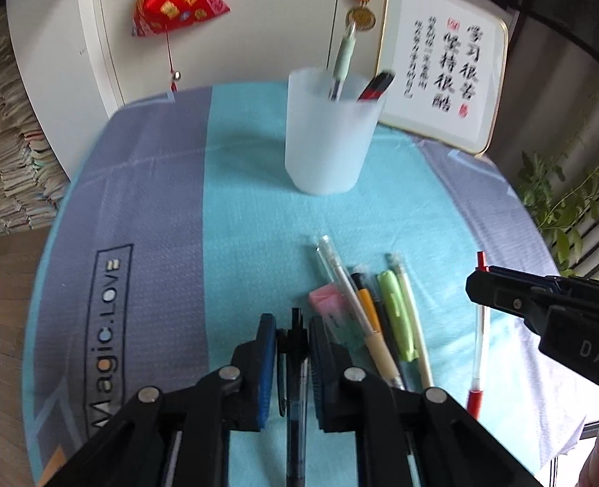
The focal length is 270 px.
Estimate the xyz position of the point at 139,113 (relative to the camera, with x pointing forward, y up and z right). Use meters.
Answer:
(0.309, 0.197, -0.237)

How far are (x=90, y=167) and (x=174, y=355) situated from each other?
258mm

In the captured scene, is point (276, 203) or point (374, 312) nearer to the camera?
point (374, 312)

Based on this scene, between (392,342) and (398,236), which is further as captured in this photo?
(398,236)

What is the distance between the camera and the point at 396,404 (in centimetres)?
6.6

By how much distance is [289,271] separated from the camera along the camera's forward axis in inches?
7.49

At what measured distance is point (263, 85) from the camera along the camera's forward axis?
36.7cm

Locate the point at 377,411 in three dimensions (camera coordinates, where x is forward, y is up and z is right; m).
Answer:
(0.060, -0.046, 0.022)

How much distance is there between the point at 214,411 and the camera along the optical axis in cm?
5.8

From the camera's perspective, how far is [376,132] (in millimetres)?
306

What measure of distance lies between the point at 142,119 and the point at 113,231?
20.3 centimetres

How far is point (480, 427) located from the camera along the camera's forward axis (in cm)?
4.7

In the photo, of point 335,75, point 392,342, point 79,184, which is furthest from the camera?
point 79,184

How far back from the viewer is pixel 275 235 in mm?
207

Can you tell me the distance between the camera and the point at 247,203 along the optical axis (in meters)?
0.223

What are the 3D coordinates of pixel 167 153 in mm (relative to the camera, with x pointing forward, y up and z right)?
(255, 101, -145)

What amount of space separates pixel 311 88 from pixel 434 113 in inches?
8.17

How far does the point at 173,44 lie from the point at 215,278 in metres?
0.569

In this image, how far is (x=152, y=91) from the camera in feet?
1.655

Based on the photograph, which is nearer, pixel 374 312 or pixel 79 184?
pixel 374 312

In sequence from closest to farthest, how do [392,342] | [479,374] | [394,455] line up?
1. [394,455]
2. [479,374]
3. [392,342]

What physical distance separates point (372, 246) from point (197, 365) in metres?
0.158

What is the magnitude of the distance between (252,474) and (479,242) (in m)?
0.276
